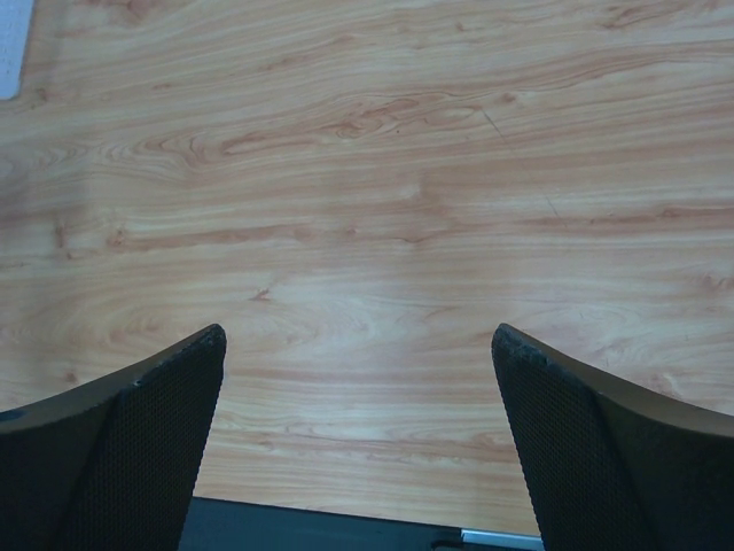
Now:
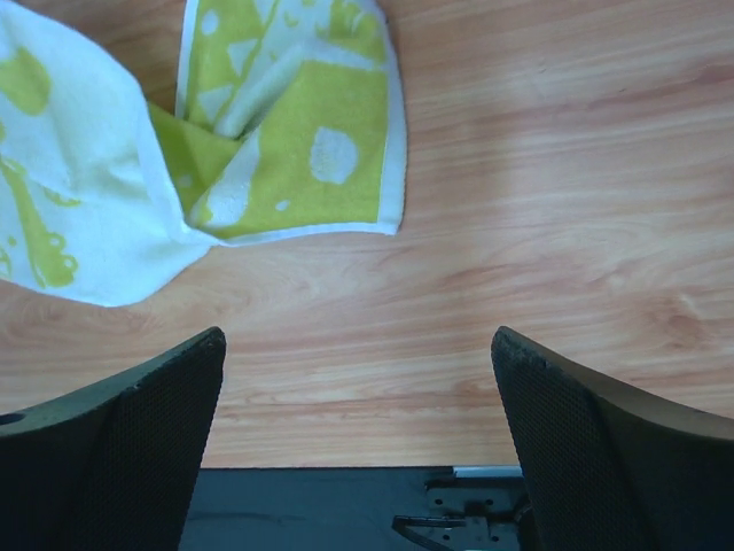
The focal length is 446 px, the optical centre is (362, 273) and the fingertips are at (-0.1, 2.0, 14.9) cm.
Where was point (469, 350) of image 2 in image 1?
[489, 403]
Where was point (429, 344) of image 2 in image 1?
[457, 393]
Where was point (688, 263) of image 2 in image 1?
[668, 346]
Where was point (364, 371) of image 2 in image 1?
[396, 412]
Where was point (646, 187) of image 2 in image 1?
[631, 283]
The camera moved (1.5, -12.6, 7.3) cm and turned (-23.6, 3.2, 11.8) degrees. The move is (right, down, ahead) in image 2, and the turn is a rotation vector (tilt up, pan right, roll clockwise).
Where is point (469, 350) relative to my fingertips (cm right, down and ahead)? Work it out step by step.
Match in image 1: (489, 403)
Lens distortion: small
With the camera's turn undone = (489, 403) rotated by (23.6, -3.2, -11.8) degrees = (464, 191)
Shift in y = 191 - 350 = -159 px
Pixels from centre = 191 - 273 = -82 px
Depth = (focal length · move down - pixels from centre · move ahead) / shift = (446 · (-12.6) - (-82) · 7.3) / (-159) = (-5619.6 - (-598.6)) / (-159) = -5021 / (-159) = 31.6 cm
Right of the camera = (x - centre x) · depth / focal length = (469 - 362) · 31.6 / 446 = 7.6 cm
Down from the camera = (y - centre y) · depth / focal length = (350 - 273) · 31.6 / 446 = 5.5 cm
From the fingertips = (right, down, depth) - fingertips = (7.6, 5.5, 31.6) - (-0.1, 2.0, 14.9) = (7.7, 3.5, 16.7) cm
Between the fingers? no
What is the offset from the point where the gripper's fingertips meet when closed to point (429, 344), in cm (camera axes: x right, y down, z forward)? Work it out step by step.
Match in image 1: (457, 393)
Lens distortion: small
With the camera's turn undone = (457, 393) rotated by (23.6, -3.2, -11.8) degrees = (433, 188)
Shift in y = 188 - 344 = -156 px
Pixels from centre = 188 - 273 = -85 px
Depth = (focal length · move down - pixels from centre · move ahead) / shift = (446 · (-12.6) - (-85) · 7.3) / (-156) = (-5619.6 - (-620.5)) / (-156) = -4999.1 / (-156) = 32.0 cm
Right of the camera = (x - centre x) · depth / focal length = (429 - 362) · 32.0 / 446 = 4.8 cm
Down from the camera = (y - centre y) · depth / focal length = (344 - 273) · 32.0 / 446 = 5.1 cm
From the fingertips = (right, down, depth) - fingertips = (4.8, 5.1, 32.0) - (-0.1, 2.0, 14.9) = (4.9, 3.1, 17.1) cm
Between the fingers? no
